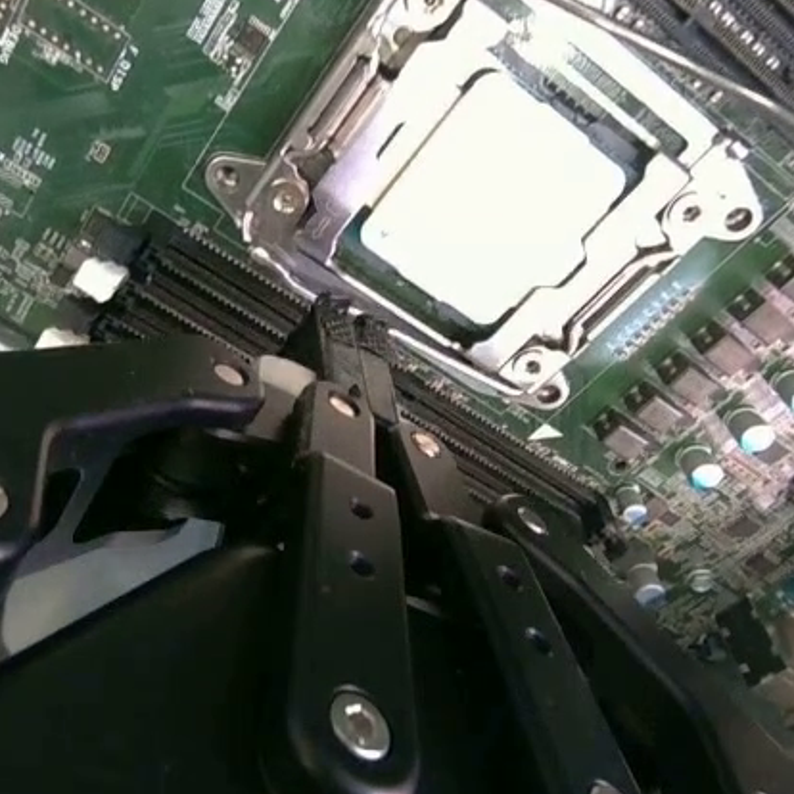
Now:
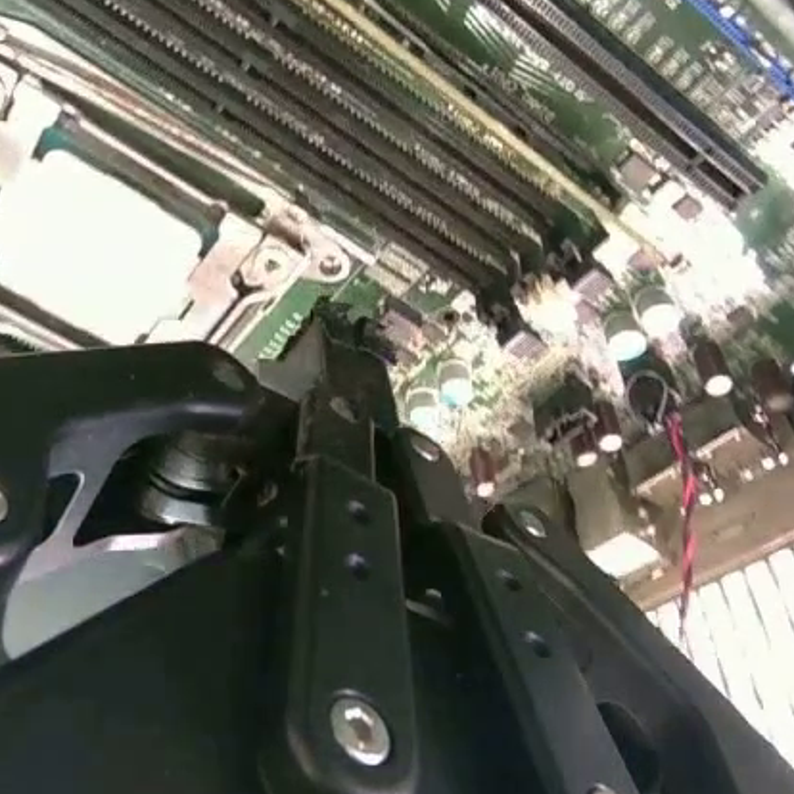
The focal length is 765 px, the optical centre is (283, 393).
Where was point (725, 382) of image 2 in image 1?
out of view
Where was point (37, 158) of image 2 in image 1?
[465, 85]
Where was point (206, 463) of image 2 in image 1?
moved
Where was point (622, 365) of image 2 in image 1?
out of view
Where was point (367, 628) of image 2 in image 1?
on the gripper
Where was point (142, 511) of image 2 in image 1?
on the gripper
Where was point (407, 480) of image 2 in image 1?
on the gripper
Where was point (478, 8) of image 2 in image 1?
out of view
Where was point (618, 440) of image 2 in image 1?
out of view
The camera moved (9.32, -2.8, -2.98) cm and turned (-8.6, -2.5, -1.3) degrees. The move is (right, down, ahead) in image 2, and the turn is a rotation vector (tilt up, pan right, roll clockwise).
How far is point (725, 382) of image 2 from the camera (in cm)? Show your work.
Same point in image 1: out of view, so can't triangulate
Depth by eye ~ 17.5 cm
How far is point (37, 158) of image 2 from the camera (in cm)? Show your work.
Same point in image 1: (465, 85)
Lens distortion: small
Without the rotation = (465, 85) rotated by (8.6, 2.5, 1.3) degrees = (525, -58)
Parallax in x = 525 - 37 = 488 px
Pixels from centre = 525 - 283 = 242 px
Depth = (focal length * move right - pixels from centre * move ahead) / parallax = (765 * 9.32 - 242 * (-2.98)) / 488 = (7129.8 - (-721.16)) / 488 = 7850.96 / 488 = 16.1 cm
